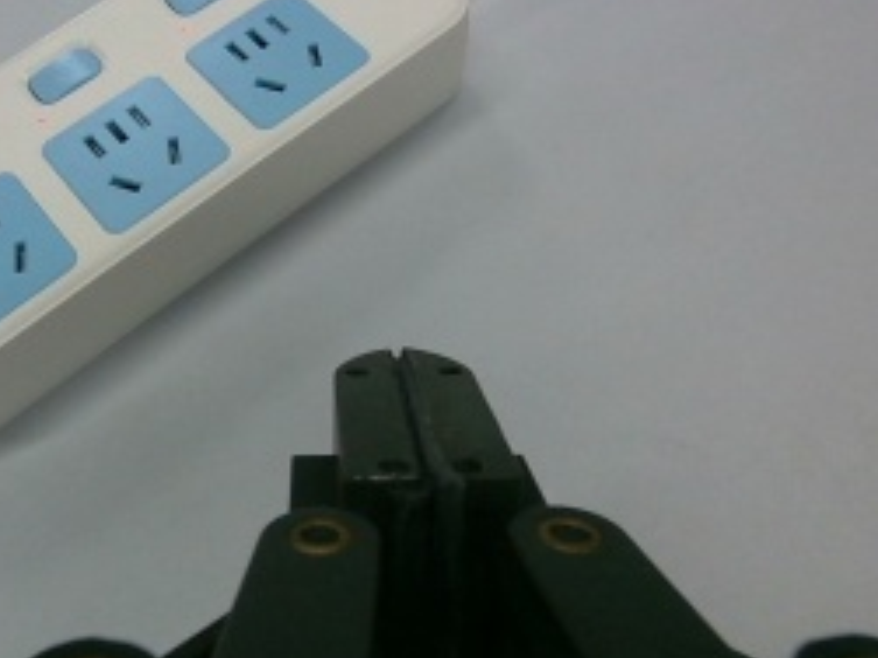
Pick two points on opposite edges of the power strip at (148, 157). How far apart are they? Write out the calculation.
Real size ≈ 7.4 cm
Edge pixels: (67, 28), (215, 265)
Size in the image = √((215 − 67)² + (265 − 28)²) = 279 px
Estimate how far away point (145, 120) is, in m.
0.18
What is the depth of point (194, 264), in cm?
18.4
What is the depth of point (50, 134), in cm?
18.1
